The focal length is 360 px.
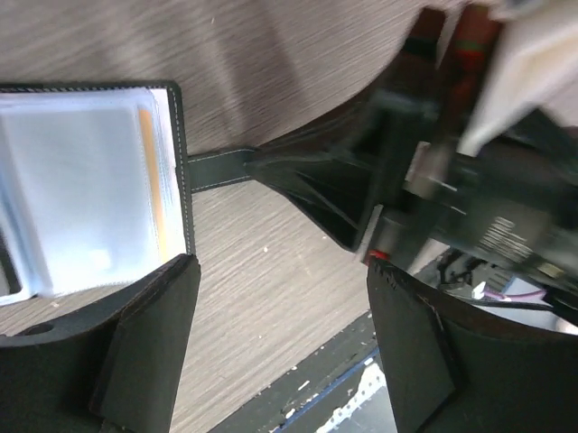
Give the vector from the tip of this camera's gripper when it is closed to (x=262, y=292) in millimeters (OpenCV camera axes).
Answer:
(-17, 36, 112)

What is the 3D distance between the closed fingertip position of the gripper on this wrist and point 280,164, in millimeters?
53

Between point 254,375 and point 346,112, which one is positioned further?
point 254,375

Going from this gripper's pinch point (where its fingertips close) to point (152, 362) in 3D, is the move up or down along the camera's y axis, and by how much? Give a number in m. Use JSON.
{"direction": "down", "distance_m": 0.021}

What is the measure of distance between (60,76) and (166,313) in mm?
120

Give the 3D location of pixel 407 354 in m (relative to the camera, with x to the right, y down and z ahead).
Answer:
(0.033, 0.038, 0.099)

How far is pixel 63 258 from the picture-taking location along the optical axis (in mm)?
174

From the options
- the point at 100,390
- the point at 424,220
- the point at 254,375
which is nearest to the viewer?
the point at 100,390

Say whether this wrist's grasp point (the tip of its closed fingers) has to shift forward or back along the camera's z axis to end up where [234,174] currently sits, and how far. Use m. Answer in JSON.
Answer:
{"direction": "forward", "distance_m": 0.063}

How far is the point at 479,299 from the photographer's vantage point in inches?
16.82

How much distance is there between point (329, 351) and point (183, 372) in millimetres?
138

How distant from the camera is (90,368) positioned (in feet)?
0.217

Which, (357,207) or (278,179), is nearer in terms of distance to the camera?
(357,207)

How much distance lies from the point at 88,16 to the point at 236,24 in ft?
0.221

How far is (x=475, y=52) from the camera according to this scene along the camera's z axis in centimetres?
11.0

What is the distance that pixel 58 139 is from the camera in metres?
0.155

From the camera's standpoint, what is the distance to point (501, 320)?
0.080m

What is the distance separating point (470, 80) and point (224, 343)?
9.04 inches

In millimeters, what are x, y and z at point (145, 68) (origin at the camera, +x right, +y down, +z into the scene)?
(-69, -72, 168)

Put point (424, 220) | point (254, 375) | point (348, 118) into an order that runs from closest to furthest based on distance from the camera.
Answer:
point (424, 220) < point (348, 118) < point (254, 375)

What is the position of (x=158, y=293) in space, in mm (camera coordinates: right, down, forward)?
(-37, 21, 100)

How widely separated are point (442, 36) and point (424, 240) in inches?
2.73

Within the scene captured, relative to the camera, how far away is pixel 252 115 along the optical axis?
0.204m

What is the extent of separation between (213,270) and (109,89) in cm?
12.2

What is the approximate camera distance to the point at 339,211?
0.566 feet

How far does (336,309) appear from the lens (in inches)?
12.33
